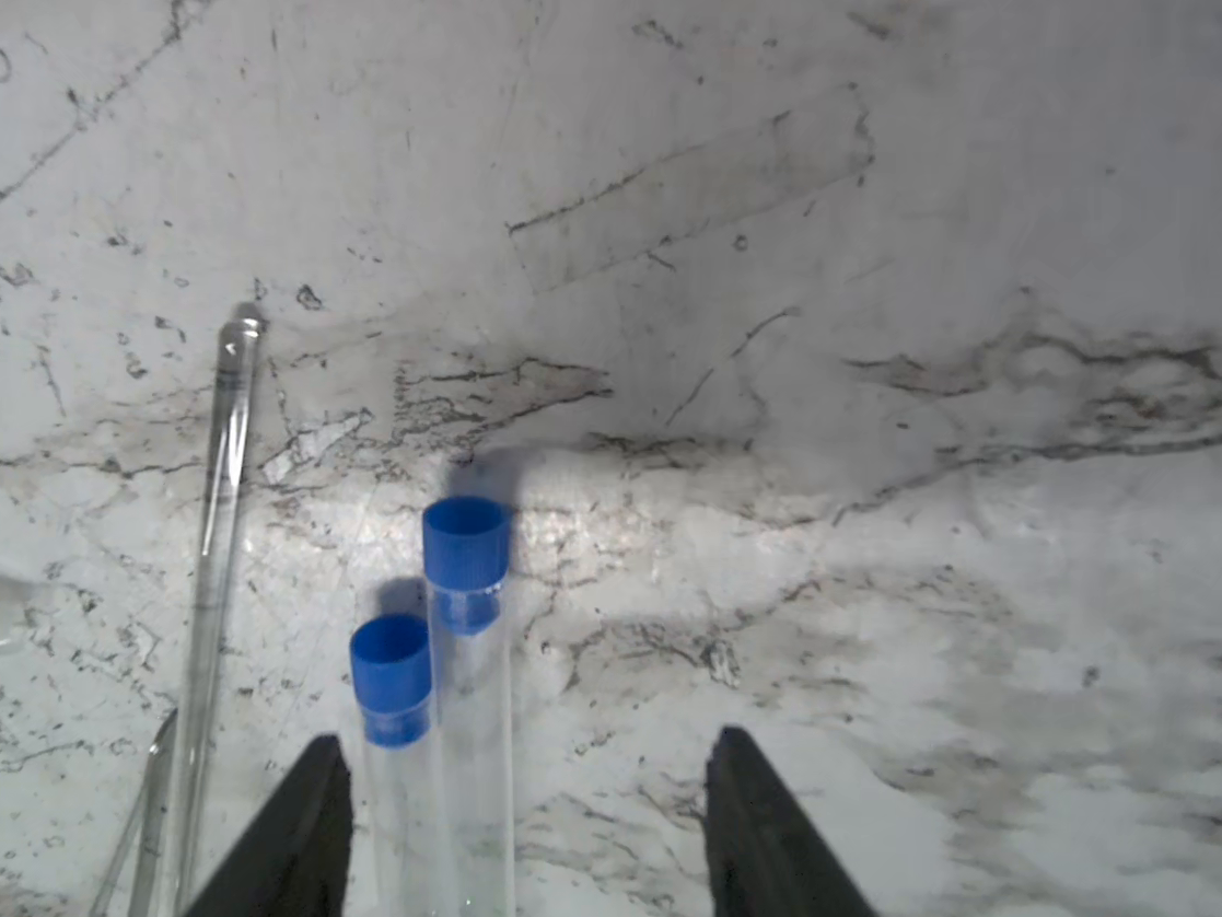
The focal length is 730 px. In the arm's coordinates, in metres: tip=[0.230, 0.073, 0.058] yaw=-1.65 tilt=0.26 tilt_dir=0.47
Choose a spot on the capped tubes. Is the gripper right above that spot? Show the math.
Capped tubes: pixel (475, 812)
Going straight down, the gripper lands at: (543, 582)
Gap right in the image ≈ -0.015 m
Gap up in the image ≈ -0.053 m
Image right, in the arm's axes = (cos(yaw), sin(yaw)) = (cos(-1.65), sin(-1.65)) = (-0.079, -0.997)
Image up, in the arm's axes = (-sin(yaw), cos(yaw)) = (0.997, -0.079)
Move = gap right * image right + gap up * image up = -0.015 * (-0.079, -0.997) + (-0.053) * (0.997, -0.079) = (-0.052, 0.019) m
Target = tip + move = (0.230, 0.073) + (-0.052, 0.019) = (0.178, 0.092) m
Length of the move = sqrt((-0.052)^2 + 0.019^2) = 0.055 m
Lined up (within 0.02 m)? 0.055 >= 0.02, so no
